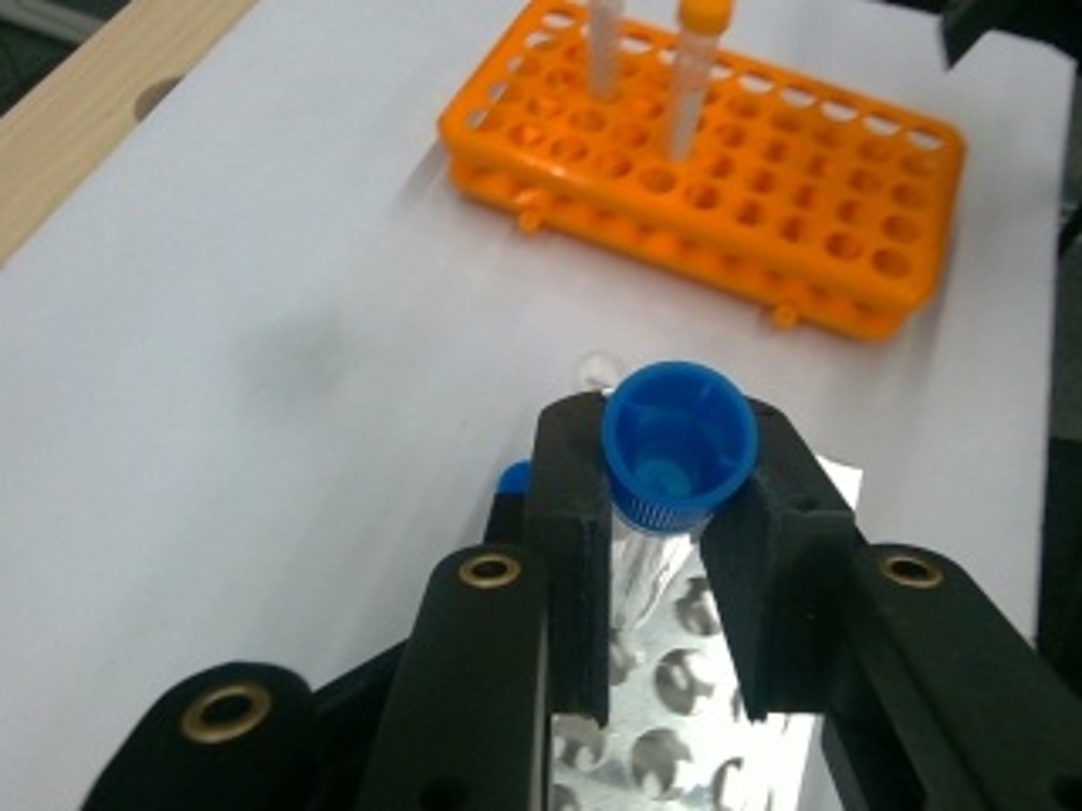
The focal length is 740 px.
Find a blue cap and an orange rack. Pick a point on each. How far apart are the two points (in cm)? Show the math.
Blue cap: at (681, 427), depth ≈ 9.6 cm
Orange rack: at (799, 211), depth ≈ 33.6 cm
Gap in the image plane ≈ 12.5 cm
Depth gap = 33.6 - 9.6 = 24.0 cm
Straight-line distance = √(gap in the image plane² + depth gap²) = √(12.5² + 24.0²) = 27.1 cm
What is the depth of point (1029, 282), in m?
0.388
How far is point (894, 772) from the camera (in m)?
0.063
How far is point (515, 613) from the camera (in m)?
0.066
